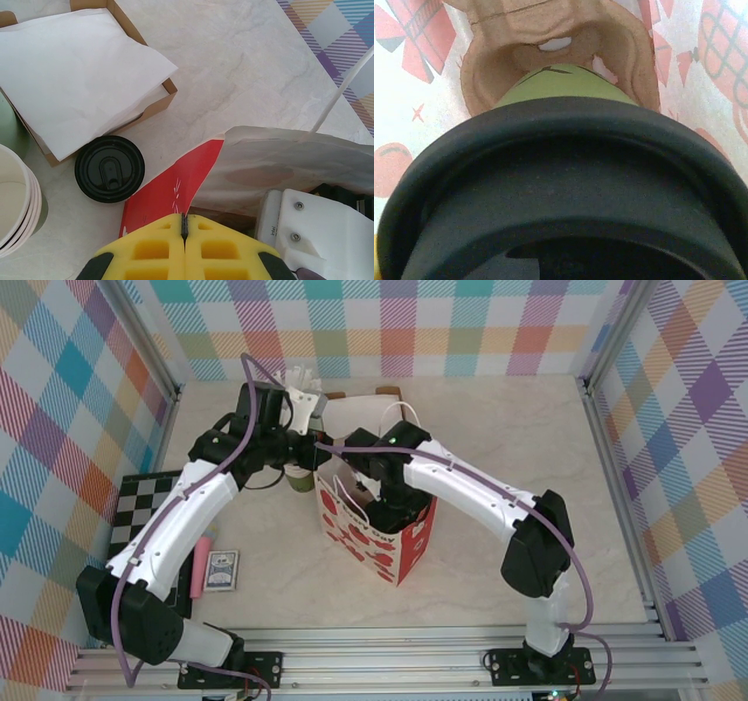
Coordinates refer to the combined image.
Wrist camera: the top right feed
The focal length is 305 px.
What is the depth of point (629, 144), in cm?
6.0
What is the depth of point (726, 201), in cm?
6.4
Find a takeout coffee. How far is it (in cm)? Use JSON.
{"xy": [568, 184], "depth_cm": 5.1}
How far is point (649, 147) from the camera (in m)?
0.060
